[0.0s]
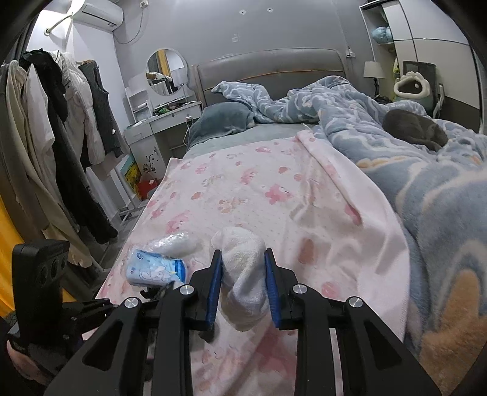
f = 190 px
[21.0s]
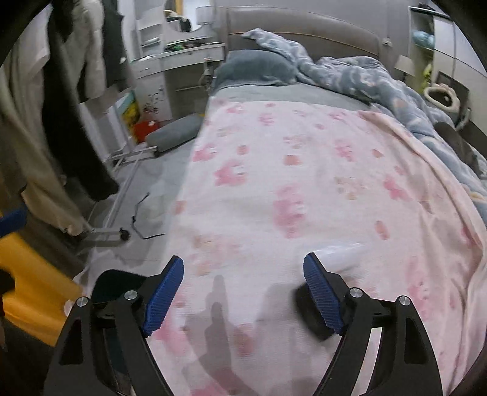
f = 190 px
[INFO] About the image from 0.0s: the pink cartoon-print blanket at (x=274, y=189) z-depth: 35.5 centimeters
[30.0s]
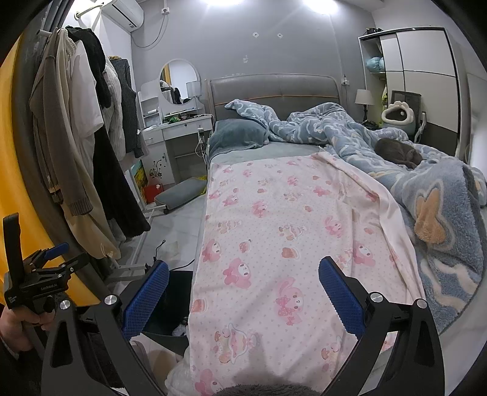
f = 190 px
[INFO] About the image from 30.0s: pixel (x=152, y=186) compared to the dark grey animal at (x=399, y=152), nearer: the dark grey animal at (x=399, y=152)
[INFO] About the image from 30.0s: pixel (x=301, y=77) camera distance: 164.6 centimeters
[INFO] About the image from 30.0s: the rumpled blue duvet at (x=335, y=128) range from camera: 76.0 centimeters
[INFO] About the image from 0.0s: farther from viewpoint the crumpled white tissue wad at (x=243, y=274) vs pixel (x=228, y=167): pixel (x=228, y=167)
